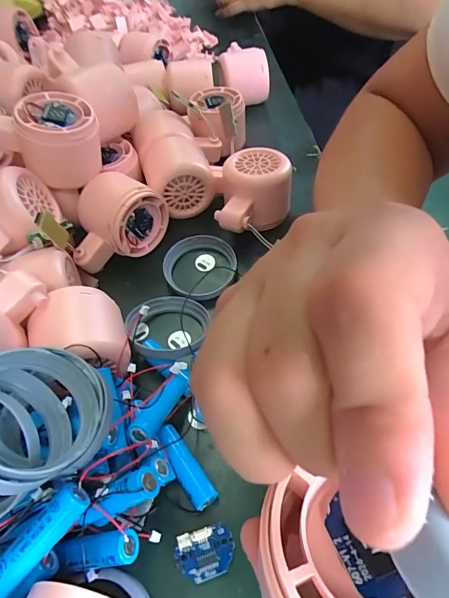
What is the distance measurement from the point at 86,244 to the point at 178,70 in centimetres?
26.2

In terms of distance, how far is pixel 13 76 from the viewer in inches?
13.14

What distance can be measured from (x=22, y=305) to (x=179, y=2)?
80.4cm

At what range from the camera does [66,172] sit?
295mm

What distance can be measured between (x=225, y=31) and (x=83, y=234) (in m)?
0.51

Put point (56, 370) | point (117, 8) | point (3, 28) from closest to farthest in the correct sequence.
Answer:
1. point (56, 370)
2. point (3, 28)
3. point (117, 8)

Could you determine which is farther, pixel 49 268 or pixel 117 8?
pixel 117 8

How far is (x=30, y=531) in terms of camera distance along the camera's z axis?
6.50 inches

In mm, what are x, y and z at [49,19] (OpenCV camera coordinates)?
(-260, -416, 578)

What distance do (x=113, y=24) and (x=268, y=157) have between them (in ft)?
1.39

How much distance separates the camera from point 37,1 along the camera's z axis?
0.57 metres

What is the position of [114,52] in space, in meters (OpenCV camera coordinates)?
(-0.120, -0.269, 0.424)

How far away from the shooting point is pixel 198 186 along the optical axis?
33.8 centimetres

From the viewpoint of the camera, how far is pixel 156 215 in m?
0.32

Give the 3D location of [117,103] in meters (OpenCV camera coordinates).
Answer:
(-0.092, -0.168, 0.332)

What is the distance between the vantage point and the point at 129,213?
295mm

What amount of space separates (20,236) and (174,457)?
0.18m

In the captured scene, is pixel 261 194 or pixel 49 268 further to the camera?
pixel 261 194

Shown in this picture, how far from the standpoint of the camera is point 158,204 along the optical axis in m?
0.31

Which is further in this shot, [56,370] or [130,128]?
[130,128]

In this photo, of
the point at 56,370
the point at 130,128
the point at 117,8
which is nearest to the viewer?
the point at 56,370

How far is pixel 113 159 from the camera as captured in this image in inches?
13.73
